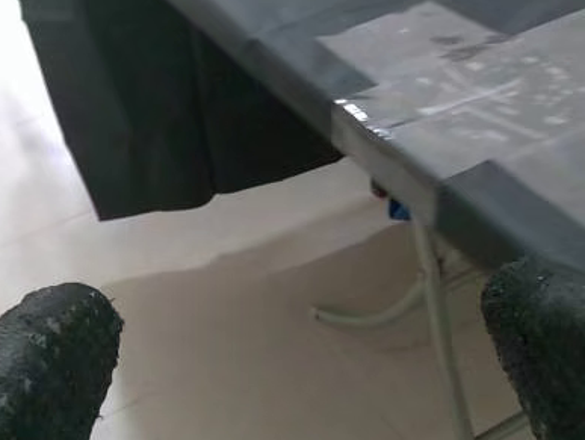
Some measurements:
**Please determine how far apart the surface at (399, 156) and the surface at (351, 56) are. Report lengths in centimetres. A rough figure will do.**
7 centimetres

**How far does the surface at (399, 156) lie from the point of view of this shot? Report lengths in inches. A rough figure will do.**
8 inches

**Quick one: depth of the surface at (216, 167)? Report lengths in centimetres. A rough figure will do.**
91 centimetres

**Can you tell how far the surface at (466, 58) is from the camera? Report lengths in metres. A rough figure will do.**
0.23 metres

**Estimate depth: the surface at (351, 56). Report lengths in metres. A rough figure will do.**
0.25 metres

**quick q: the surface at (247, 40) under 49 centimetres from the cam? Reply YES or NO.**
YES

